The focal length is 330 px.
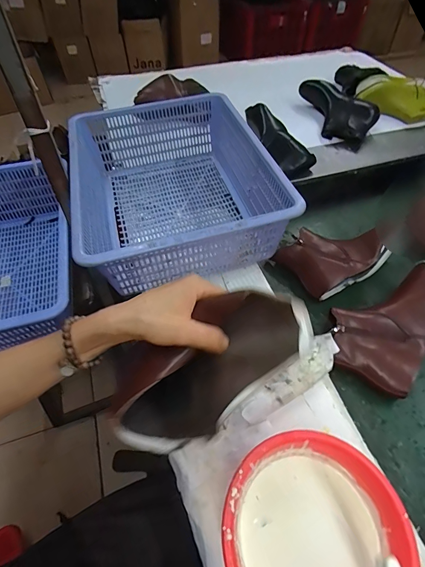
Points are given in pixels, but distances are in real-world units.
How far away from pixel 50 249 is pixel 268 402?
2.075ft

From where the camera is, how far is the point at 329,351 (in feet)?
1.686

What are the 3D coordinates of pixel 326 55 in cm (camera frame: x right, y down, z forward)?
(47.3, -94.9, 130.9)

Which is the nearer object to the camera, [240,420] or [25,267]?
[240,420]

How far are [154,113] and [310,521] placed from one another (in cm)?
82.4

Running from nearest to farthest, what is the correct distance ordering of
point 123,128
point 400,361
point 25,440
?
point 400,361 → point 123,128 → point 25,440

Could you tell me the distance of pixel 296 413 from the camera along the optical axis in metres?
0.482

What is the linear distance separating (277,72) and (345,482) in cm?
143.5

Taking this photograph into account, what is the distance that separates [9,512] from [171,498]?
3.089 ft

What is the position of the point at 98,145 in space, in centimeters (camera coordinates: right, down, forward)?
(-27.4, -33.2, 77.4)

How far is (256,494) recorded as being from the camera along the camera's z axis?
0.410 m

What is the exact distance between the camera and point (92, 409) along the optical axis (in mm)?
1215

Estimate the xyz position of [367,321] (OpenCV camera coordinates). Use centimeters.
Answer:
(27.1, 6.6, 57.2)

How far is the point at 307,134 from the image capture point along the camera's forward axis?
959 mm

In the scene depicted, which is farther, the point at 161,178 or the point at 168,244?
the point at 161,178

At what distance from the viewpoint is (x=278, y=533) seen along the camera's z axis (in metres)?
0.389

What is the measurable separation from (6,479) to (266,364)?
123.1 centimetres

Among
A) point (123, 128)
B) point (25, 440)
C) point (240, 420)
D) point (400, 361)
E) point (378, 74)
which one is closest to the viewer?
point (240, 420)

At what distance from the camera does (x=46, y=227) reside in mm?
849

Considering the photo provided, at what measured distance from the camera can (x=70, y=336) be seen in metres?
0.337

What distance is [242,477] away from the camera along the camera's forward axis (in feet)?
1.258

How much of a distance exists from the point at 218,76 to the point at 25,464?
5.190 feet

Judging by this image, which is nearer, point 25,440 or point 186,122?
point 186,122
